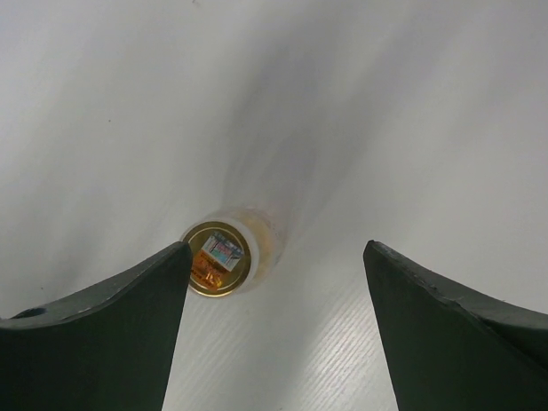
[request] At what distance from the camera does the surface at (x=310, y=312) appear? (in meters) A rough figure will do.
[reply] 0.26 m
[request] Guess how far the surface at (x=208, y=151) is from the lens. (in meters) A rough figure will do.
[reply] 0.27 m
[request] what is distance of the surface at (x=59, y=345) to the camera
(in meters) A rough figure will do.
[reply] 0.06 m
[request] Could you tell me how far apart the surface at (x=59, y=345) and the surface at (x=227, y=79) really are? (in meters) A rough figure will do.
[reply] 0.24 m
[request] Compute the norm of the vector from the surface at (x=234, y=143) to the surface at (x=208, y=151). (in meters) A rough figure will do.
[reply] 0.02 m
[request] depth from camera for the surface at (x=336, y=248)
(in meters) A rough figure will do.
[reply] 0.26 m
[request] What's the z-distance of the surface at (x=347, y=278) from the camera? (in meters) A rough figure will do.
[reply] 0.25 m
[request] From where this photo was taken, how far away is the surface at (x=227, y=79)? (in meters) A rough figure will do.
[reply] 0.27 m
